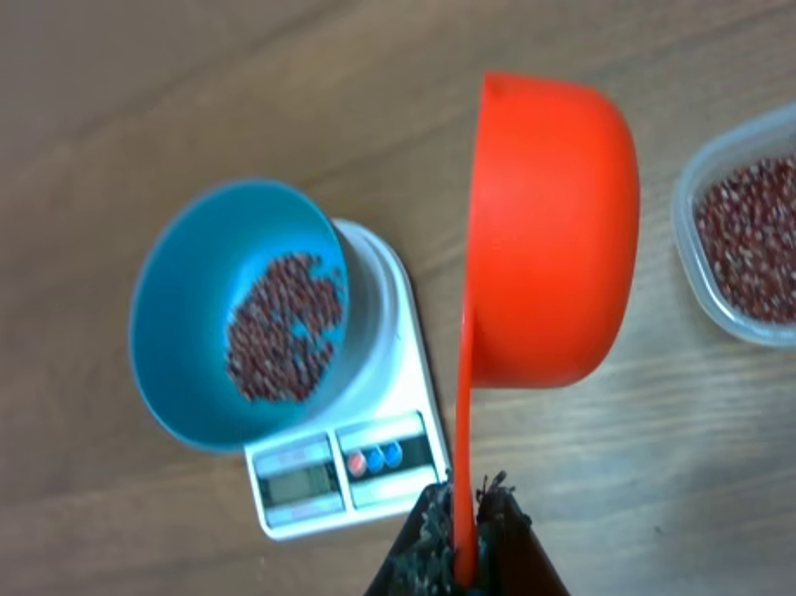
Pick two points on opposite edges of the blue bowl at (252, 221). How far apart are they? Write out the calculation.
True size ≈ 16.8 cm
Opposite edges: (189, 442), (286, 185)
Size in the image = √((286 − 189)² + (442 − 185)²) = 275 px
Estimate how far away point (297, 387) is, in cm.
38.4
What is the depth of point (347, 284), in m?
0.316
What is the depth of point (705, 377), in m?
0.343
